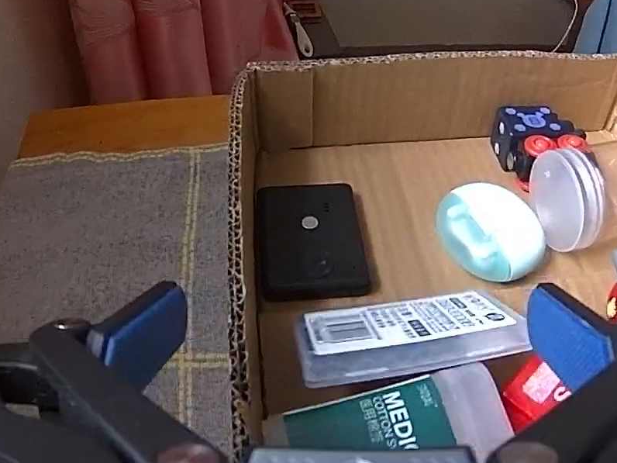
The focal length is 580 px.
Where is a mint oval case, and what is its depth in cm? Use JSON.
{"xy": [487, 230], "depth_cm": 27.6}
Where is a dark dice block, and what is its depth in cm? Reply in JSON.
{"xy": [522, 128], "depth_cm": 32.6}
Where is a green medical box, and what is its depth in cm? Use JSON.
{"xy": [371, 414], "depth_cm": 18.3}
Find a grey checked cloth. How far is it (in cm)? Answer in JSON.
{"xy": [92, 243], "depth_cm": 29.1}
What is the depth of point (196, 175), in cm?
33.7
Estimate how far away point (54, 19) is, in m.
0.479
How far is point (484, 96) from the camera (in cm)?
34.2
